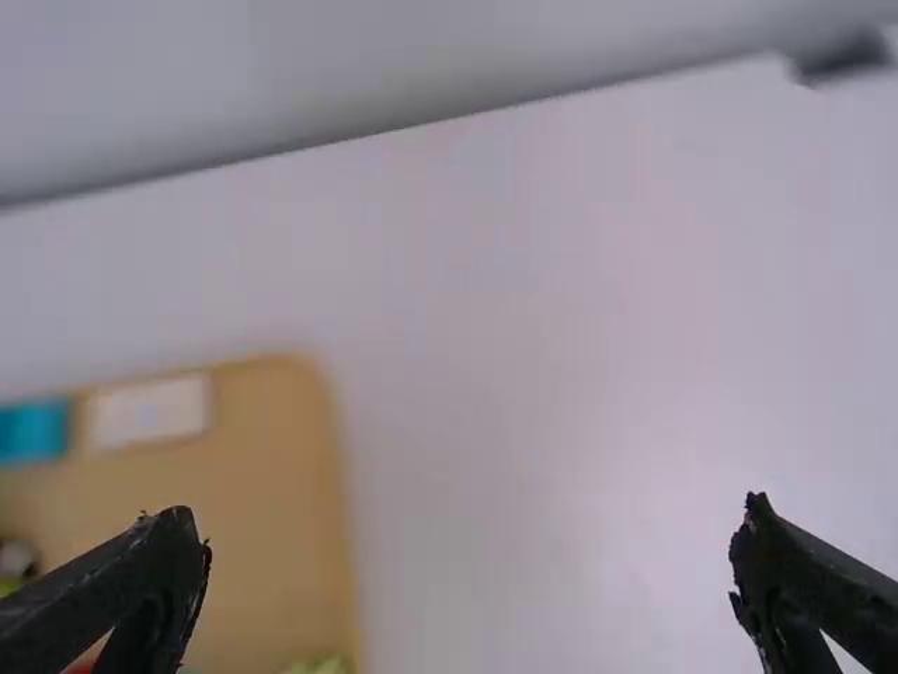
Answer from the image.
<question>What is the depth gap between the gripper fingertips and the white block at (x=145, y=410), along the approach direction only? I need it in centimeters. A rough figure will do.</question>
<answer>19 centimeters</answer>
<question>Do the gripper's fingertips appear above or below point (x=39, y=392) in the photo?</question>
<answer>below</answer>
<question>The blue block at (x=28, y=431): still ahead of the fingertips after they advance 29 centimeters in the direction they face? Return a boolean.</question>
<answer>false</answer>
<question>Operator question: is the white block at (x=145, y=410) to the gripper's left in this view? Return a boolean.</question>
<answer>true</answer>
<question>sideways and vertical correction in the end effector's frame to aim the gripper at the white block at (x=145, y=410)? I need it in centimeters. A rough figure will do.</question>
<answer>left: 18 centimeters, down: 10 centimeters</answer>
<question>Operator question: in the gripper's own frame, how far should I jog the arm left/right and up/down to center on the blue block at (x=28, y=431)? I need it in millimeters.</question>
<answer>left: 237 millimeters, down: 102 millimeters</answer>
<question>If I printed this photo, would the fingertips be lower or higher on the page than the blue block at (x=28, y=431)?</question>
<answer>lower</answer>
